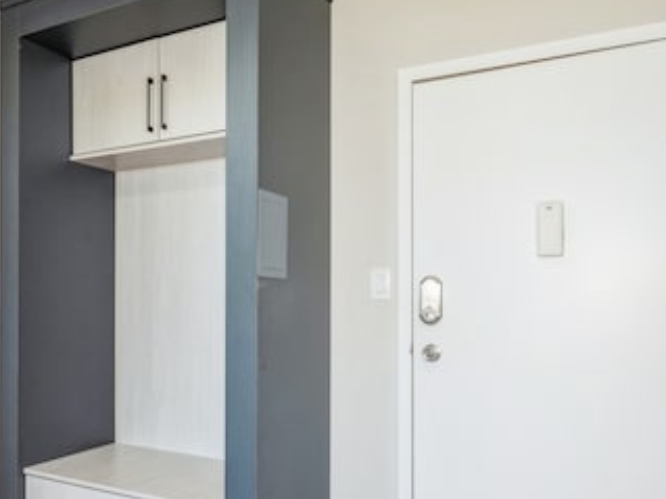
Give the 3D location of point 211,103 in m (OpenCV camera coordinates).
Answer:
(-0.45, -0.53, 2.54)

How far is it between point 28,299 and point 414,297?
4.92ft

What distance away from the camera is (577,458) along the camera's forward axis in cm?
231

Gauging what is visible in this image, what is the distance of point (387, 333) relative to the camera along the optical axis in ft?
8.56

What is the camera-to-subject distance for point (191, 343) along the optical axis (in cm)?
291

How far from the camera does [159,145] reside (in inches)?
103

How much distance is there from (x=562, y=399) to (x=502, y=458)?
0.28 metres

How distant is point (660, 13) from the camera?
93.1 inches

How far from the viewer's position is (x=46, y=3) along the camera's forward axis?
261cm

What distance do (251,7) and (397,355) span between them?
1290 mm

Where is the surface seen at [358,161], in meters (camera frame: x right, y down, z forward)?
(0.08, -0.32, 2.71)

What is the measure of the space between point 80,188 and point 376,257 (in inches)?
51.7

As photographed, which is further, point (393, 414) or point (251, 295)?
point (393, 414)

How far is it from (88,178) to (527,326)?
6.16ft

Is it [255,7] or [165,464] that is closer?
[255,7]

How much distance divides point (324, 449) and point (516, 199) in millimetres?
1122

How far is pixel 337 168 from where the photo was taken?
108 inches

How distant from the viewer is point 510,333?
2439mm

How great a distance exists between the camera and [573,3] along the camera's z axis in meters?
2.47

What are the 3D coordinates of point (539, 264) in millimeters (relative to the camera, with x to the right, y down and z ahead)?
(653, 58, 2419)

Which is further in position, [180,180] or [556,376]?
[180,180]
